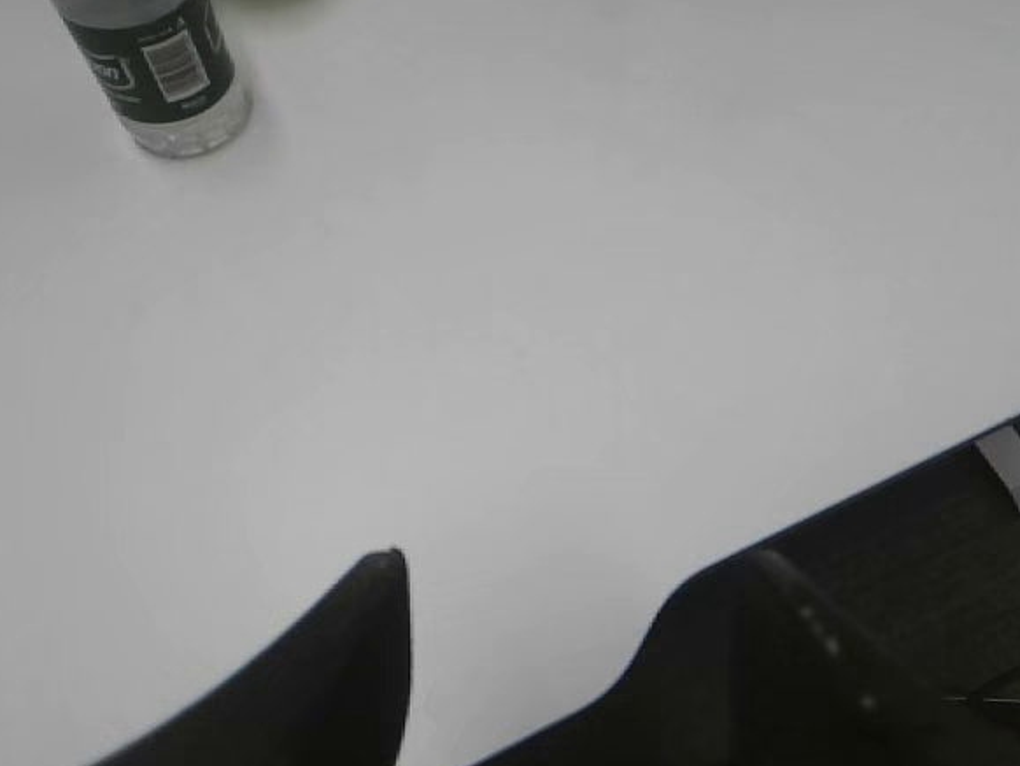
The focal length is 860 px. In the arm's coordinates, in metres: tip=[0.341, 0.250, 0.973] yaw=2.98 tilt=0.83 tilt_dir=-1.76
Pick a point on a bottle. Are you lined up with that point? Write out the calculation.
Bottle: at (153, 46)
Going straight down, the gripper lands at: (534, 735)
Error right in the image ≈ -0.163 m
Error up in the image ≈ 0.256 m
Image right, in the arm's axes = (cos(yaw), sin(yaw)) = (cos(2.98), sin(2.98)) = (-0.987, 0.161)
Image up, in the arm's axes = (-sin(yaw), cos(yaw)) = (-0.161, -0.987)
Move = error right · image right + error up · image up = -0.163 · (-0.987, 0.161) + 0.256 · (-0.161, -0.987) = (0.120, -0.279) m
Goal = tip + move = (0.341, 0.250) + (0.120, -0.279) = (0.461, -0.029) m
Length of the move = √(0.120² + (-0.279)²) = 0.304 m
Lined up (within 0.02 m)? 0.304 ≥ 0.02, so no
